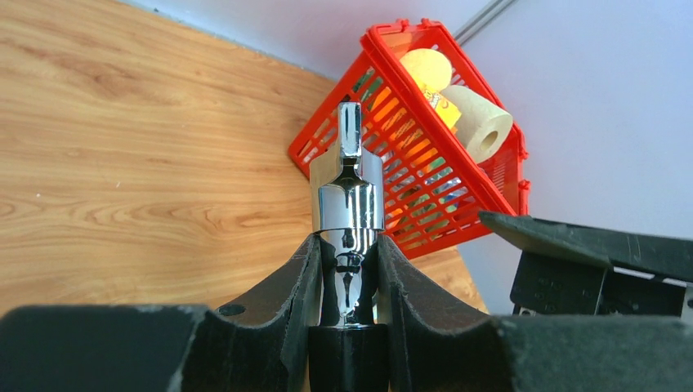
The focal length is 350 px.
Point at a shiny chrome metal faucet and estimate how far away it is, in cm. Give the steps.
Location: (347, 167)
Opposite edges: (313, 216), (383, 213)
Apparent size = sqrt((383 - 313)**2 + (216 - 213)**2) = 70 px
Physical size ~ 2.6 cm
Distance = focal length * physical size / apparent size = 350 * 2.6 / 70 = 13.0 cm
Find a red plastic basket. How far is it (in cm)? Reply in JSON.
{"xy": [439, 188], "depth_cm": 47.9}
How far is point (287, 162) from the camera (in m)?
0.562
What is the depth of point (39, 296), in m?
0.275
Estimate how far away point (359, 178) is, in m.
0.125
